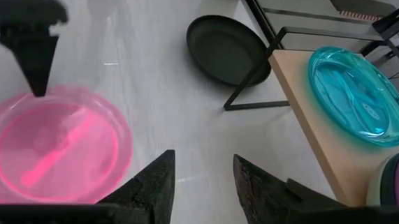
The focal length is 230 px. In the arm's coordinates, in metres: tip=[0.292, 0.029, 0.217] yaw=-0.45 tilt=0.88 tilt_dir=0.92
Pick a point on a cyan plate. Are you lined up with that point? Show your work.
Cyan plate: at (352, 94)
Going straight down, the gripper lands at: (146, 211)
Offset right in the picture ≈ 0.250 m
Offset up in the picture ≈ 0.140 m
Picture right, in the arm's axes = (cos(yaw), sin(yaw)) = (cos(-0.45), sin(-0.45)) = (0.900, -0.435)
Picture up, in the arm's axes = (-sin(yaw), cos(yaw)) = (0.435, 0.900)
Move = offset right · picture right + offset up · picture up = 0.250 · (0.900, -0.435) + 0.140 · (0.435, 0.900) = (0.286, 0.017) m
Goal = tip + move = (0.292, 0.029) + (0.286, 0.017) = (0.578, 0.046) m
Length of the move = √(0.286² + 0.017²) = 0.287 m
Lined up (within 0.02 m)? 0.287 ≥ 0.02, so no
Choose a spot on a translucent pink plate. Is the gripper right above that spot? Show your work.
Translucent pink plate: at (52, 143)
Going straight down, the gripper lands at: (146, 211)
Offset right in the picture ≈ -0.134 m
Offset up in the picture ≈ 0.081 m
Picture right, in the arm's axes = (cos(yaw), sin(yaw)) = (cos(-0.45), sin(-0.45)) = (0.900, -0.435)
Picture up, in the arm's axes = (-sin(yaw), cos(yaw)) = (0.435, 0.900)
Move = offset right · picture right + offset up · picture up = -0.134 · (0.900, -0.435) + 0.081 · (0.435, 0.900) = (-0.085, 0.131) m
Goal = tip + move = (0.292, 0.029) + (-0.085, 0.131) = (0.207, 0.160) m
Length of the move = √((-0.085)² + 0.131²) = 0.156 m
Lined up (within 0.02 m)? 0.156 ≥ 0.02, so no
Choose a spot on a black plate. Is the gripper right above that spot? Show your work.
Black plate: at (226, 49)
Going straight down, the gripper lands at: (146, 211)
Offset right in the picture ≈ 0.151 m
Offset up in the picture ≈ 0.337 m
Picture right, in the arm's axes = (cos(yaw), sin(yaw)) = (cos(-0.45), sin(-0.45)) = (0.900, -0.435)
Picture up, in the arm's axes = (-sin(yaw), cos(yaw)) = (0.435, 0.900)
Move = offset right · picture right + offset up · picture up = 0.151 · (0.900, -0.435) + 0.337 · (0.435, 0.900) = (0.282, 0.238) m
Goal = tip + move = (0.292, 0.029) + (0.282, 0.238) = (0.574, 0.267) m
Length of the move = √(0.282² + 0.238²) = 0.369 m
Lined up (within 0.02 m)? 0.369 ≥ 0.02, so no
